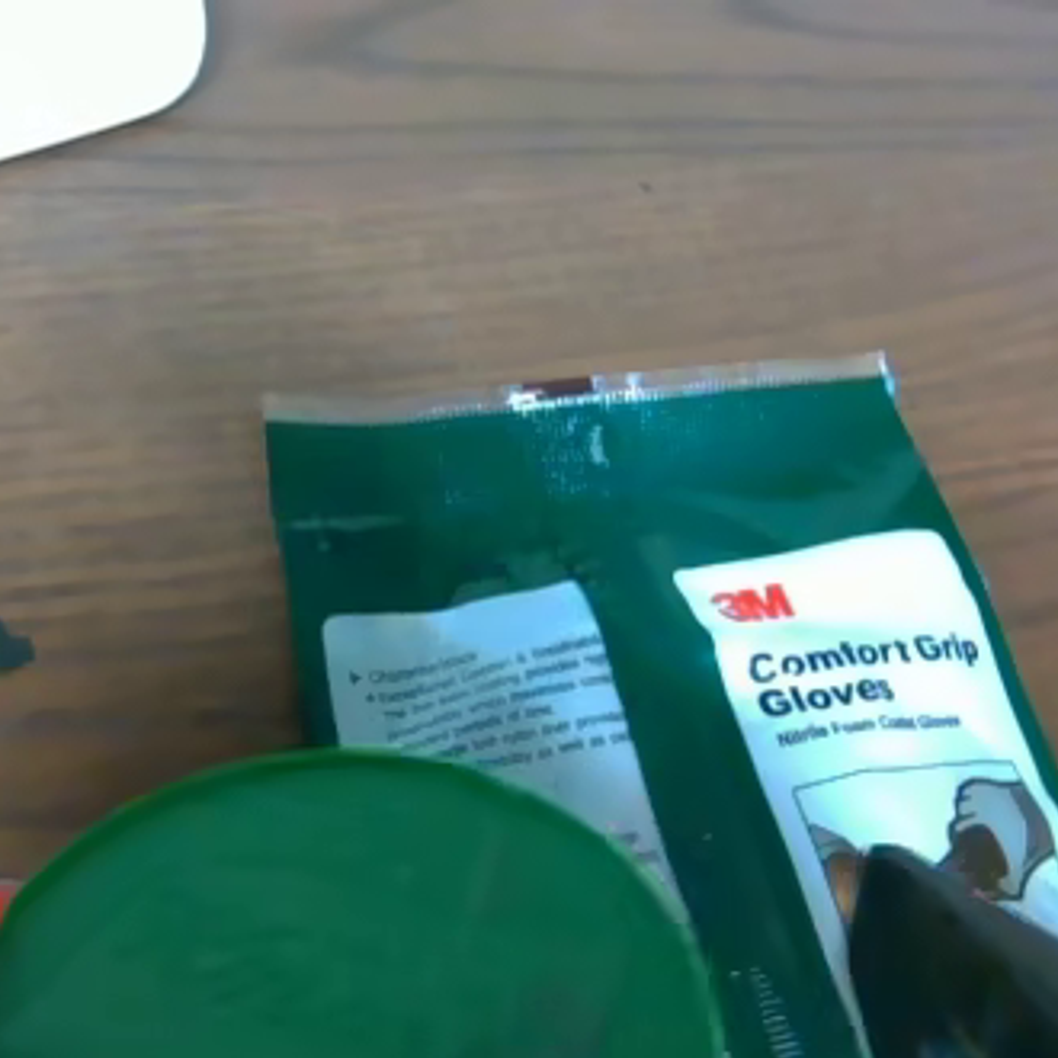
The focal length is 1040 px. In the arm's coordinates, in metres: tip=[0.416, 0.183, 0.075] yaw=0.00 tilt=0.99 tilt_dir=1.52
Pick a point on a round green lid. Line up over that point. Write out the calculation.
Round green lid: pixel (341, 960)
Where the gripper would land: (389, 954)
Error right in the image ≈ -0.005 m
Error up in the image ≈ -0.005 m
Image right, in the arm's axes = (cos(yaw), sin(yaw)) = (cos(0.00), sin(0.00)) = (1.000, 0.000)
Image up, in the arm's axes = (-sin(yaw), cos(yaw)) = (0.000, 1.000)
Move = error right × image right + error up × image up = -0.005 × (1.000, 0.000) + (-0.005) × (0.000, 1.000) = (-0.005, -0.005) m
Goal = tip + move = (0.416, 0.183) + (-0.005, -0.005) = (0.411, 0.178) m
Length of the move = √((-0.005)² + (-0.005)²) = 0.007 m
Lined up before moving (within 0.02 m)? 0.007 < 0.02, so yes
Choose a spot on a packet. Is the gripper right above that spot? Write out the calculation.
Packet: pixel (639, 604)
Where the gripper would land: (389, 954)
Error right in the image ≈ 0.051 m
Error up in the image ≈ 0.078 m
Image right, in the arm's axes = (cos(yaw), sin(yaw)) = (cos(0.00), sin(0.00)) = (1.000, 0.000)
Image up, in the arm's axes = (-sin(yaw), cos(yaw)) = (0.000, 1.000)
Move = error right × image right + error up × image up = 0.051 × (1.000, 0.000) + 0.078 × (0.000, 1.000) = (0.051, 0.078) m
Goal = tip + move = (0.416, 0.183) + (0.051, 0.078) = (0.467, 0.261) m
Length of the move = √(0.051² + 0.078²) = 0.093 m
Lined up (within 0.02 m)? 0.093 ≥ 0.02, so no
